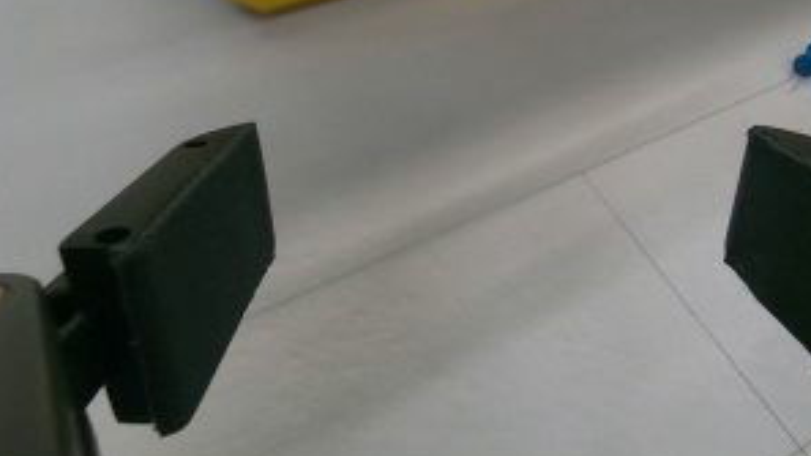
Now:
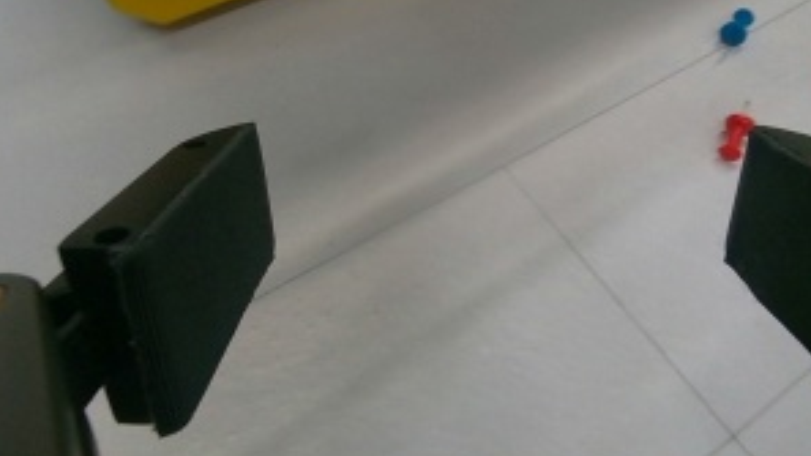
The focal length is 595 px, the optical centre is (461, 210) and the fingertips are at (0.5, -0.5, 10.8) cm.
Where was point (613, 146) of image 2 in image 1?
[687, 161]
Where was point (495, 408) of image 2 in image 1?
[568, 401]
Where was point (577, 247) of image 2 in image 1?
[650, 253]
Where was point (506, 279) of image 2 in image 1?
[580, 279]
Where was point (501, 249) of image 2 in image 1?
[575, 250]
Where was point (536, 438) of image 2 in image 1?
[608, 433]
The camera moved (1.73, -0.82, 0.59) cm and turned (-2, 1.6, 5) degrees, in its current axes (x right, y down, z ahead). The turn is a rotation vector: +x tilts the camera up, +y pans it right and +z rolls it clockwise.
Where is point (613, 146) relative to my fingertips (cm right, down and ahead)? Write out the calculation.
Same point in image 1: (687, 161)
Lens distortion: small
Corrected for the turn = (687, 161) rotated by (2, -1.6, -5) degrees = (663, 122)
Disparity in x = 663 - 613 = 50 px
Pixels from centre = 663 - 461 = 202 px
Depth = (focal length * move right - pixels from centre * move ahead) / disparity = (595 * 1.73 - 202 * 0.59) / 50 = (1029.35 - 119.18) / 50 = 910.17 / 50 = 18.2 cm
Right of the camera = (x - centre x) * depth / focal length = (613 - 461) * 18.2 / 595 = 4.6 cm
Down from the camera = (y - centre y) * depth / focal length = (146 - 210) * 18.2 / 595 = -2.0 cm
Offset = (right, down, depth) - fingertips = (4.6, -2.0, 18.2) - (0.5, -0.5, 10.8) = (4.1, -1.5, 7.4) cm
Would the fingertips close on that exact spot? no
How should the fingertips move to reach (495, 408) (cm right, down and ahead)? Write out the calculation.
Same point in image 1: (568, 401)
Lens distortion: small
Corrected for the turn = (568, 401) rotated by (2, -1.6, -5) degrees = (565, 368)
Disparity in x = 565 - 495 = 70 px
Pixels from centre = 565 - 461 = 104 px
Depth = (focal length * move right - pixels from centre * move ahead) / disparity = (595 * 1.73 - 104 * 0.59) / 70 = (1029.35 - 61.36) / 70 = 967.99 / 70 = 13.8 cm
Right of the camera = (x - centre x) * depth / focal length = (495 - 461) * 13.8 / 595 = 0.8 cm
Down from the camera = (y - centre y) * depth / focal length = (408 - 210) * 13.8 / 595 = 4.6 cm
Offset = (right, down, depth) - fingertips = (0.8, 4.6, 13.8) - (0.5, -0.5, 10.8) = (0.3, 5.1, 3.0) cm
Would the fingertips close on that exact spot? no
